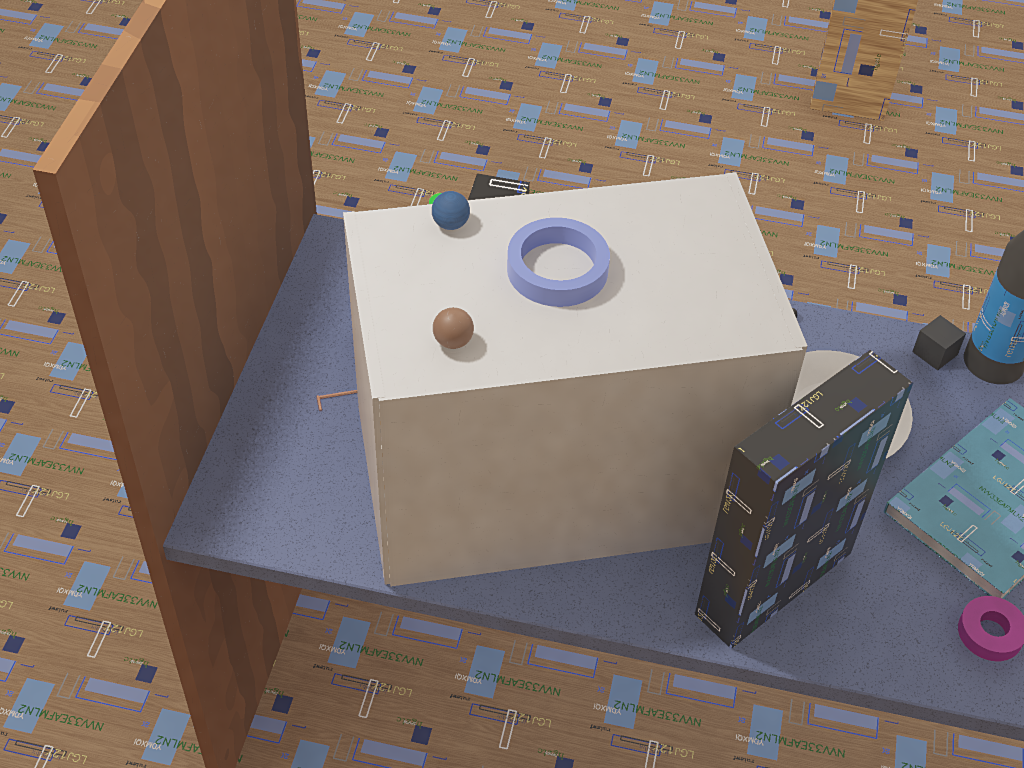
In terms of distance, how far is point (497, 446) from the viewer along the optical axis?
1.47 metres

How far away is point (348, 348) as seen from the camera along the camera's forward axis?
184.9 cm

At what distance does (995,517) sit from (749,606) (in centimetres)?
34.7

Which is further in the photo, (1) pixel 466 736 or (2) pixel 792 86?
(2) pixel 792 86

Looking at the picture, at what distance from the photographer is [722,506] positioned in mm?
1456

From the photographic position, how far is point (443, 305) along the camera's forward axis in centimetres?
146.2

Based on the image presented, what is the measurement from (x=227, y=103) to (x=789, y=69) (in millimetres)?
1910

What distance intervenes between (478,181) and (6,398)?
1.20 m

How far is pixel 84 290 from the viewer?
132.6cm

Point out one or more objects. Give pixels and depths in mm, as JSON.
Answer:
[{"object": "box", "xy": [799, 496], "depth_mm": 1425}]

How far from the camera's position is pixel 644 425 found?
1.49 m

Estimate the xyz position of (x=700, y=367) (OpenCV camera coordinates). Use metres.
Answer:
(0.182, -0.016, 1.431)

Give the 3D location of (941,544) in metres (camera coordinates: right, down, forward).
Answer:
(0.481, 0.180, 1.660)

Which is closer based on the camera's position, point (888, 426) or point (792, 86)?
point (888, 426)

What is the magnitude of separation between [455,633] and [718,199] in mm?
980

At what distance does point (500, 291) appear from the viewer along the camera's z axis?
58.15 inches

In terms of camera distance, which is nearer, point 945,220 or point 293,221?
point 293,221

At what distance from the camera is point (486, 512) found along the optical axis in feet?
5.09
